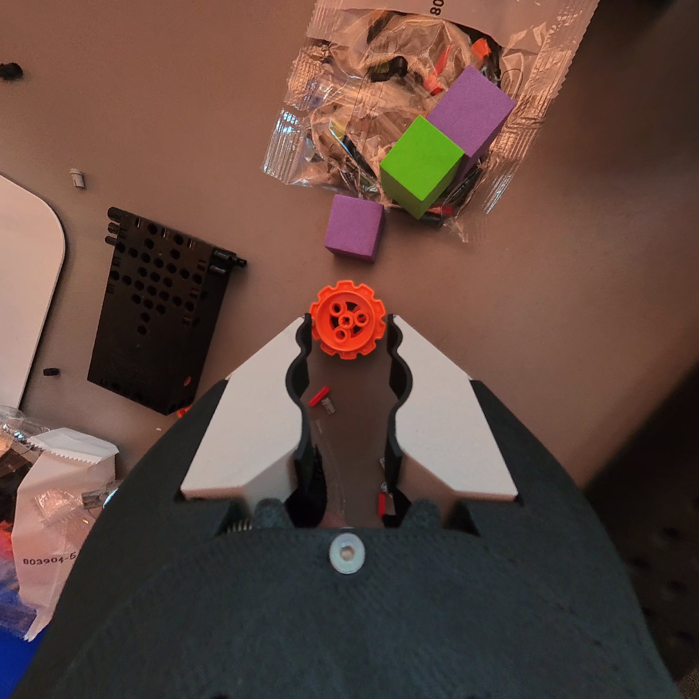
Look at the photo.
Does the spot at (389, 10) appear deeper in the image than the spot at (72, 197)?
no
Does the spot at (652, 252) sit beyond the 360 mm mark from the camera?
no
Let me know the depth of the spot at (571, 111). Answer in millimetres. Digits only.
143
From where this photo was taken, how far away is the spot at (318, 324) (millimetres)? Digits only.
148
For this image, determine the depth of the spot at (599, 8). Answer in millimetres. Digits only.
135
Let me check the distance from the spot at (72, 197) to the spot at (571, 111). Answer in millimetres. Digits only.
290
